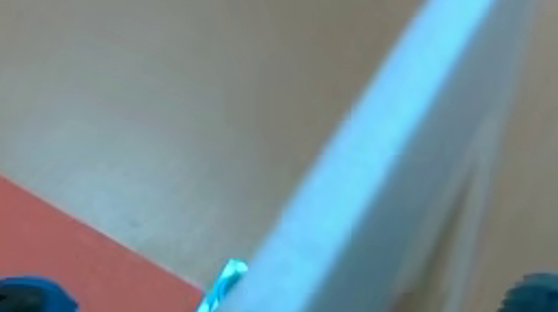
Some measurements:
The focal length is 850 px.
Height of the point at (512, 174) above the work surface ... 0.00 metres
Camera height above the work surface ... 0.15 metres
